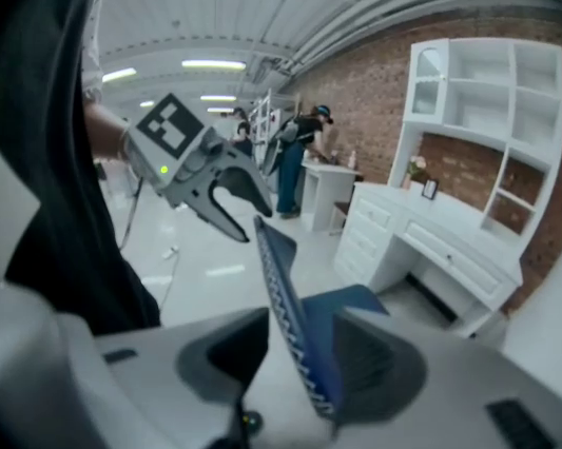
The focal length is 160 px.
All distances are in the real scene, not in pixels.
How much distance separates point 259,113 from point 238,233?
158.13 inches

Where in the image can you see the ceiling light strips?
(213,65)

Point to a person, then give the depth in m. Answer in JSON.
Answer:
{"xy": [299, 157], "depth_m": 1.792}

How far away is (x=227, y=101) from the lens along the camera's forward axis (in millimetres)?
4172

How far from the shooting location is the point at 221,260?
1307 mm

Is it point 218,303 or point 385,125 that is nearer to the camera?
point 218,303

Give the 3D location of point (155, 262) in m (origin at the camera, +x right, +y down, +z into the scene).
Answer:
(-1.120, 0.325, 1.201)

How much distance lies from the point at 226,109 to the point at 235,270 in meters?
5.217

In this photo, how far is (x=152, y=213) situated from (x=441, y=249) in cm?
304.2

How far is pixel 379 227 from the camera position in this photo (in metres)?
0.827

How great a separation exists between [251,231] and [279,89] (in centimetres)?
421.2

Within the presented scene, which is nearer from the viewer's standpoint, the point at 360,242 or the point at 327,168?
the point at 360,242

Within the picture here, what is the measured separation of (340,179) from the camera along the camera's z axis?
5.256ft

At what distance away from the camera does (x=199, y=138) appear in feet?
0.496

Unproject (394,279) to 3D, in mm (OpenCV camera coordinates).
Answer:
(961, 469, 1088)

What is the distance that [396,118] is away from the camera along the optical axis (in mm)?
1124

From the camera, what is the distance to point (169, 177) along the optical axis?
13.3 centimetres

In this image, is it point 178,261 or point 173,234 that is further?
point 173,234

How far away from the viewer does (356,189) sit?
38.59 inches
